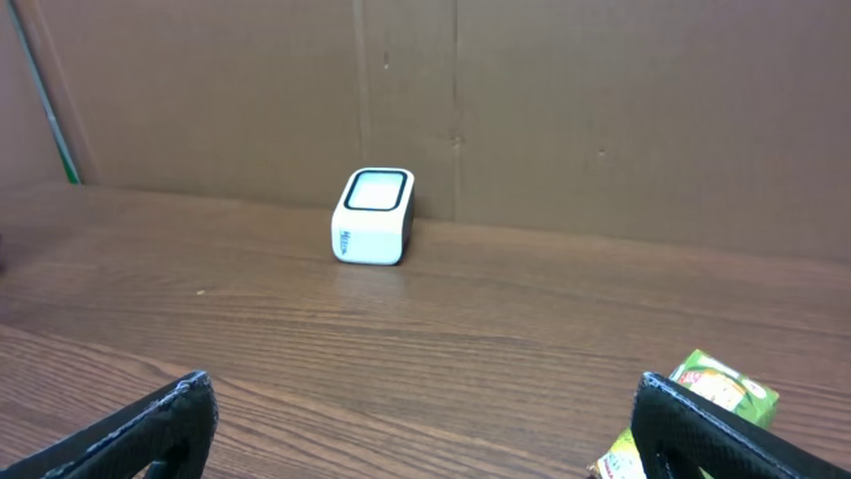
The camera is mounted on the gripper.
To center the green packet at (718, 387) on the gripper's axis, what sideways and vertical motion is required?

Right: 19.2 cm, down: 13.2 cm.

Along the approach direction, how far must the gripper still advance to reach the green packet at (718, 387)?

Approximately 14.1 cm.

